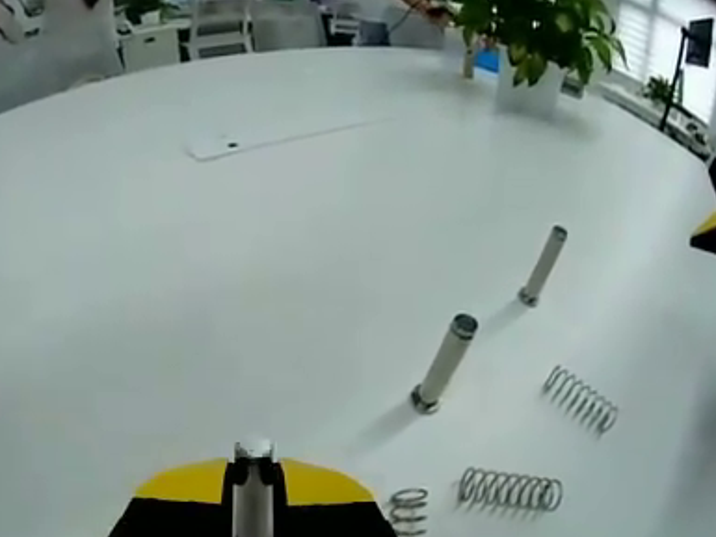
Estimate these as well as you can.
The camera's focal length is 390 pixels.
camera to the short metal pin seen at column 253, row 498 distance pls 108 mm.
The point at column 268, row 173 is how far from the camera? 360 mm.
Of the point at column 157, row 495 and the point at column 566, row 419, which lies nearer to the camera? The point at column 157, row 495.
Would you say the point at column 413, row 23 sits under 3000 mm away from the camera? Yes.
Tell me the distance between the camera and the point at column 162, row 10. 2431 mm.
depth check: the point at column 504, row 445 vs the point at column 173, row 233, which is farther The point at column 173, row 233.
In the actual world, the short metal pin seen at column 253, row 498 is how far from the point at column 413, row 23? 1564 mm.
Taking depth into account, what's the distance between the point at column 162, row 10 and the point at column 566, row 419? 3547 mm.
